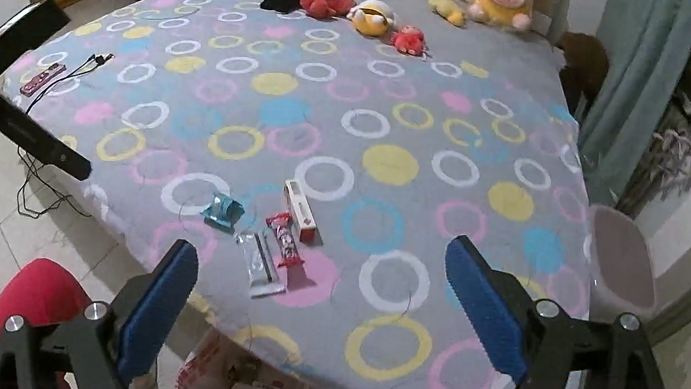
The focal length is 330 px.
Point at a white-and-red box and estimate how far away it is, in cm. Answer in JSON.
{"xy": [298, 206], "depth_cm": 49.8}
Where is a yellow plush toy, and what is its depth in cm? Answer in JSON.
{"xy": [442, 2], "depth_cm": 141.5}
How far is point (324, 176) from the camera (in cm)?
59.6
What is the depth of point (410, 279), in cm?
45.7
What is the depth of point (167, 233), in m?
0.461
